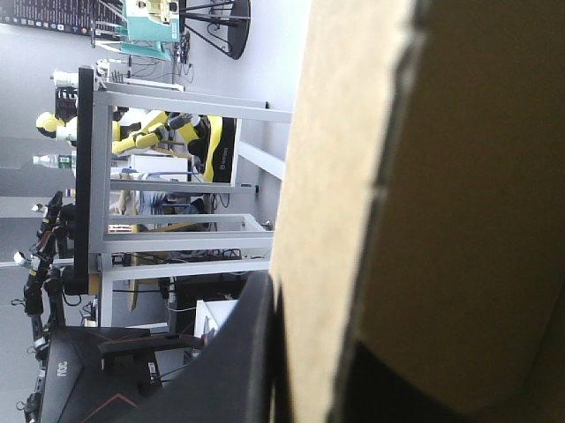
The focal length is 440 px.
Query: What is the distance between the camera and point (245, 400)?
Result: Close to 6.3 centimetres.
Query: What is the distance between the camera and point (249, 375)?
Result: Close to 7.0 centimetres.
Query: What is the distance between the camera and point (380, 374)?
Result: Close to 7.1 centimetres.
Query: What is the distance between the camera and point (45, 265)?
Result: Close to 187.7 centimetres.
Query: What is the distance between the camera and point (266, 340)?
Result: Close to 8.5 centimetres.
Query: What is the distance between the camera and point (404, 401)?
Result: Close to 6.2 centimetres.
Query: Can you tell how far point (41, 257) is from the camera?
Result: Depth: 189.0 centimetres.
